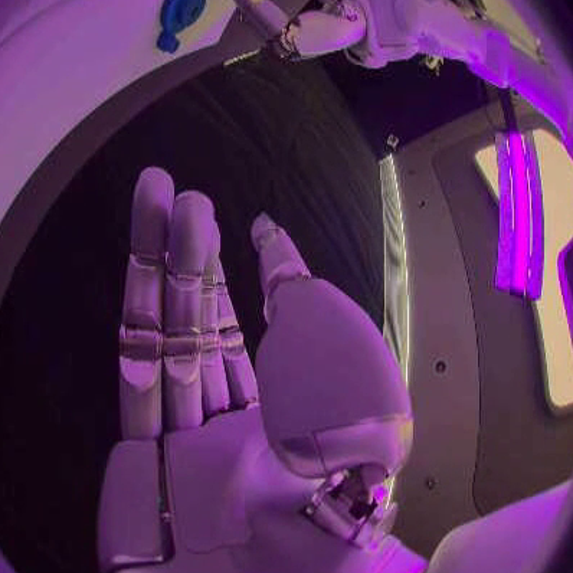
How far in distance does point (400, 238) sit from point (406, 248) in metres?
0.158

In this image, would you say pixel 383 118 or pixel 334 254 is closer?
pixel 334 254

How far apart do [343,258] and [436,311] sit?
3.591 ft

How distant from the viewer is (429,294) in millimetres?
1639

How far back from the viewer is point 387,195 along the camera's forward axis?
2553 millimetres

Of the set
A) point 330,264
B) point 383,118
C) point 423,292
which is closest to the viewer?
point 330,264

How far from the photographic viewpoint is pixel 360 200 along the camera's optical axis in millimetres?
1774

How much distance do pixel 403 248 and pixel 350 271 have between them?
1.185 m

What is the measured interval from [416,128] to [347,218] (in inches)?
88.15

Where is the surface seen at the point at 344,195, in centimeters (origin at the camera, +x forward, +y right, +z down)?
(148.1, 47.9, -58.9)

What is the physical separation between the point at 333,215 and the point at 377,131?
91.90 inches

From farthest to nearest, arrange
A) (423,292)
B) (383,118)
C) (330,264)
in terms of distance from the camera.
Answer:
(383,118) → (423,292) → (330,264)

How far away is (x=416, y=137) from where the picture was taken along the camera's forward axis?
2330 mm

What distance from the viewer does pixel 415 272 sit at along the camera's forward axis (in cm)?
184.7

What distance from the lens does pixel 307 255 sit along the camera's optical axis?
3.257 ft

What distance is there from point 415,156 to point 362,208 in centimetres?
154.4

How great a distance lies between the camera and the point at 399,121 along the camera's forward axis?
2289mm

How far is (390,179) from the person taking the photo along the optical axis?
101.89 inches

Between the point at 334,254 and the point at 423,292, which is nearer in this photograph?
the point at 334,254

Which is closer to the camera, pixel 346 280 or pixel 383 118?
pixel 346 280

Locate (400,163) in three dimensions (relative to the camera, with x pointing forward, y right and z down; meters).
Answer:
(2.481, 1.764, -1.483)

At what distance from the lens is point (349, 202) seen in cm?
153.3

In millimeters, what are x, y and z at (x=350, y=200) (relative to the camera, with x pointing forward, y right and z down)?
(1560, 552, -581)
